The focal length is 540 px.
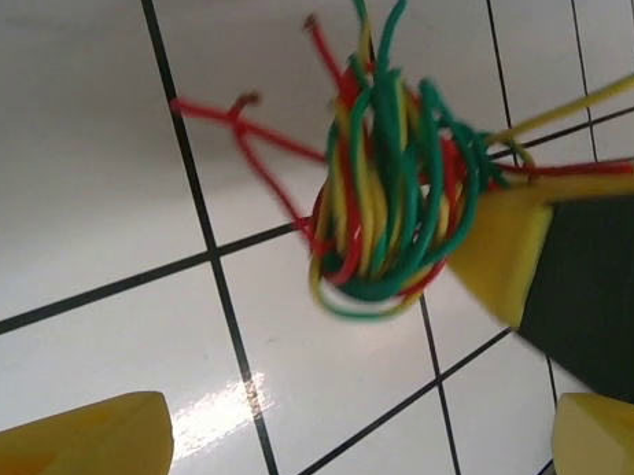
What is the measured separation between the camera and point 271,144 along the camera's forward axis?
21.5 centimetres

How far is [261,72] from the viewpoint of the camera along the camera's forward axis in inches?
8.37

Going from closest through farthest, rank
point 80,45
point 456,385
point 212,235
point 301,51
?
point 80,45, point 212,235, point 301,51, point 456,385

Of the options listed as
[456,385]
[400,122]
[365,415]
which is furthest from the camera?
[456,385]

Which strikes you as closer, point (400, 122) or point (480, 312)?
point (400, 122)

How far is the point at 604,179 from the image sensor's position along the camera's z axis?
132mm

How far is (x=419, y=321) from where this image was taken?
0.878 ft

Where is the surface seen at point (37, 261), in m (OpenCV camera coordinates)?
(-0.084, 0.007, 0.169)

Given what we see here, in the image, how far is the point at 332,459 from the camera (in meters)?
0.237

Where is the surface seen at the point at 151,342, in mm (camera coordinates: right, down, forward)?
(-56, 36, 190)

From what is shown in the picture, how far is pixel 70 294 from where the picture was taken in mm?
174

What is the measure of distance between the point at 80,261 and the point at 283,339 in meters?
0.083

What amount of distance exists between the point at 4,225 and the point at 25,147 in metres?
0.024

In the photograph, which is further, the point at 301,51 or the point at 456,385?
the point at 456,385

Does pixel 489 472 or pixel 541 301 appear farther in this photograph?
pixel 489 472

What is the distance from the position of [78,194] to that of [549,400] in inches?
11.92

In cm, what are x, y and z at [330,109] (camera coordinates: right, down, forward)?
(0.6, -5.5, 23.3)

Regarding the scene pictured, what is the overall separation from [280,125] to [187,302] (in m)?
0.078

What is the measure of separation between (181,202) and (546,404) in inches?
10.60

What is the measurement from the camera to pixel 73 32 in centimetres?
17.3

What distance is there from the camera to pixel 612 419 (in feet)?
0.251

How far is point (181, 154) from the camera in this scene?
0.195 meters

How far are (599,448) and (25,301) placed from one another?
15.7 cm
